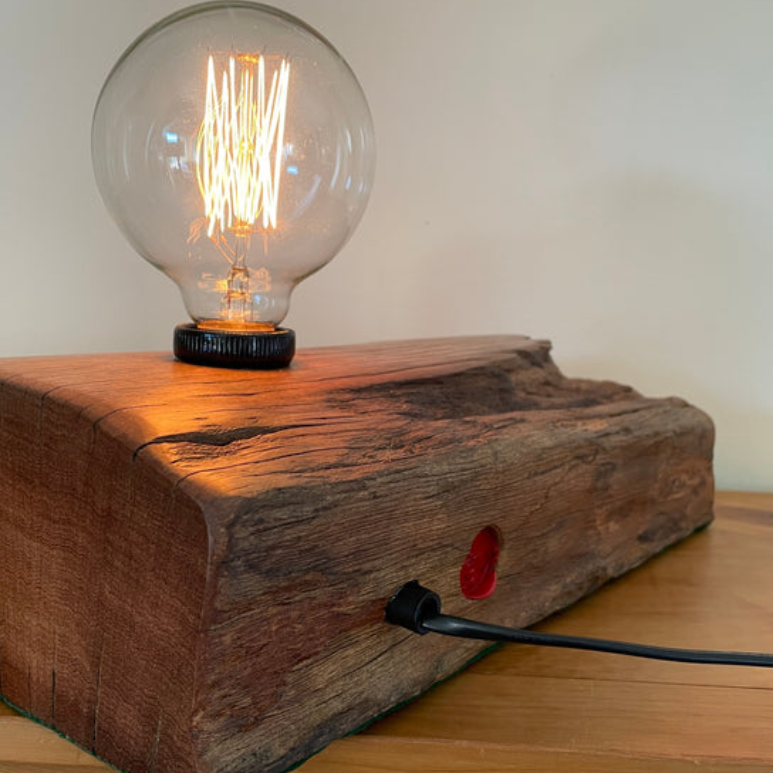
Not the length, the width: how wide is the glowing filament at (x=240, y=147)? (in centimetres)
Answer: Maybe 2.8 cm.
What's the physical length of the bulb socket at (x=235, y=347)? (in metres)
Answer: I make the bulb socket at (x=235, y=347) about 0.041 m.
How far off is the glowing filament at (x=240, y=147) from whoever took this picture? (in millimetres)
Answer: 461 mm or so.
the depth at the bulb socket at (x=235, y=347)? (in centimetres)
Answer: I'd say 46.1 cm.
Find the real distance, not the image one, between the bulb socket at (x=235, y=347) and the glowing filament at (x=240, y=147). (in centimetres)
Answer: About 6.7 cm apart.
